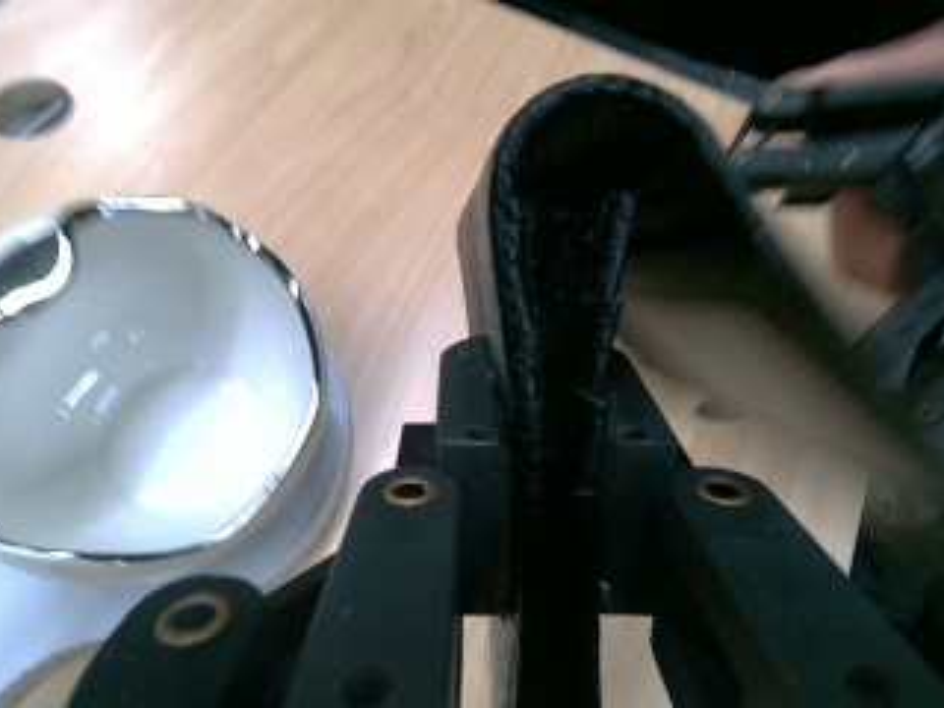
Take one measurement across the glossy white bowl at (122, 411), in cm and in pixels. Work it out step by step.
Real span ≈ 12.7 cm
Edges: (122, 199), (122, 579)
Span in pixels = 579 - 199 = 380 px
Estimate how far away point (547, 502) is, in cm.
8.2
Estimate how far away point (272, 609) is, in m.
0.065
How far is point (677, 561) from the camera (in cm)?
7.0
